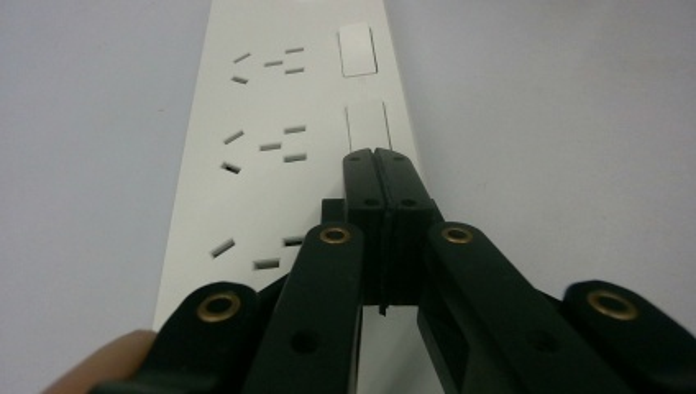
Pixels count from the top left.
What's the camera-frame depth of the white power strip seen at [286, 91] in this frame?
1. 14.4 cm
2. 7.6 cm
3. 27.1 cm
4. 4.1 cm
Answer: 1
